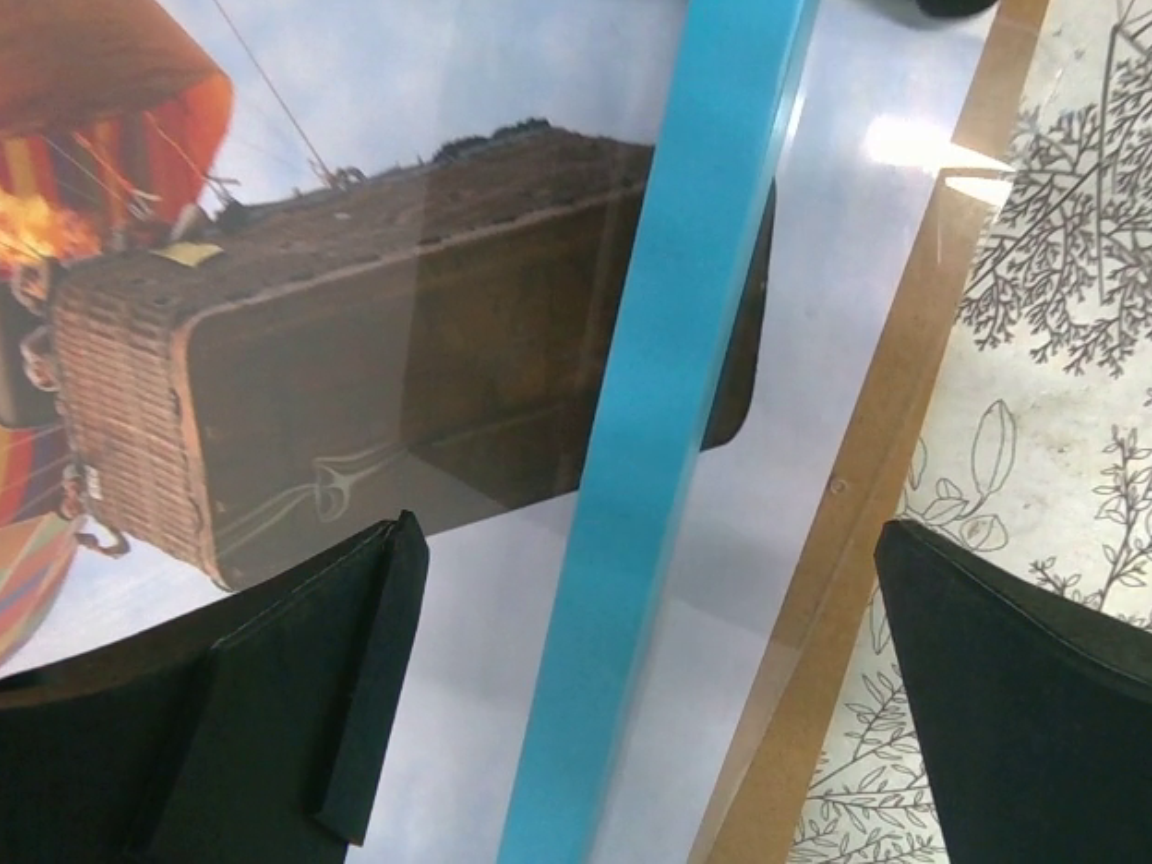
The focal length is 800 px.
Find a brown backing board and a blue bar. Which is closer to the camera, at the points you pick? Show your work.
Brown backing board: pixel (770, 761), depth: about 19.6 cm
Blue bar: pixel (748, 15), depth: about 13.4 cm
Compare the depths: 13.4 < 19.6
Closer to the camera: blue bar
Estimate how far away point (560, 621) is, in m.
0.17
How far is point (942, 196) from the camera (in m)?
0.16
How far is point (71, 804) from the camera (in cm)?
6.1
